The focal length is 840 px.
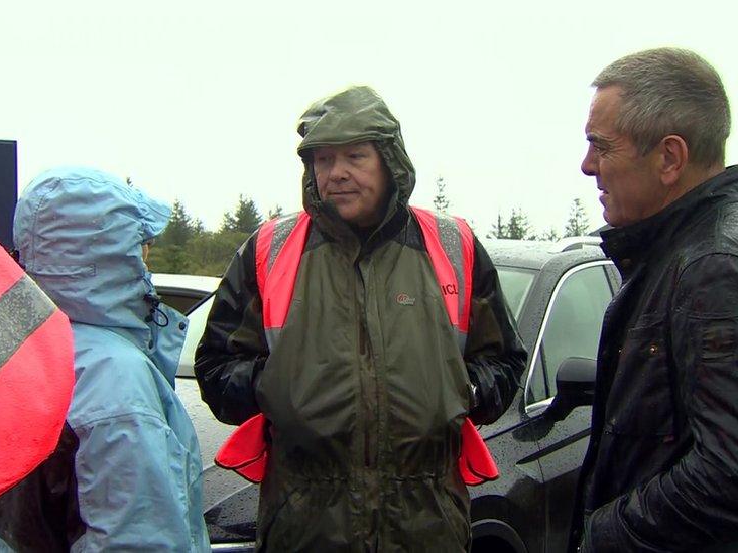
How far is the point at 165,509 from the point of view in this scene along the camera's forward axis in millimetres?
1944

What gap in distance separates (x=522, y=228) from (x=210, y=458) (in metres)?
30.6

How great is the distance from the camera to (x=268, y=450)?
8.42 feet

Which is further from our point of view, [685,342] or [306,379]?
[306,379]

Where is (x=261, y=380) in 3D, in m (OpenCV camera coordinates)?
(-0.31, 0.30, 2.39)

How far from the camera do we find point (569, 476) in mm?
3474

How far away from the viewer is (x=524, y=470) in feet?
10.7

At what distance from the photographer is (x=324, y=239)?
8.42 ft

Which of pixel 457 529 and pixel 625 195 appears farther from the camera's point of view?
pixel 457 529

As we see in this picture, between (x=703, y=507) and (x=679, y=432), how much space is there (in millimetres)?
176

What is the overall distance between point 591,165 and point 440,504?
40.6 inches

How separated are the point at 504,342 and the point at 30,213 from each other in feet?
4.77

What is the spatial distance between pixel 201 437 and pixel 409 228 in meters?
1.20

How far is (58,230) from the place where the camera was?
2.14 m

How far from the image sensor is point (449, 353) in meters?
2.43

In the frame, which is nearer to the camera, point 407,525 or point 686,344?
point 686,344

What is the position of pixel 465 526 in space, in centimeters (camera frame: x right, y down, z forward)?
(28, 73, 245)

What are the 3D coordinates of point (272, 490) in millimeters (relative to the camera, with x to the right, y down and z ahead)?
(-280, 620, 2431)

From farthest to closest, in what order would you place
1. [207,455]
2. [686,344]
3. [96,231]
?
1. [207,455]
2. [96,231]
3. [686,344]

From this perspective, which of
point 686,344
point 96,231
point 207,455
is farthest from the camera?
point 207,455

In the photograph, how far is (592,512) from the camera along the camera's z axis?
1979mm

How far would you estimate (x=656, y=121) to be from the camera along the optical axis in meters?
1.84

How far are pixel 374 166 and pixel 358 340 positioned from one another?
1.90 feet
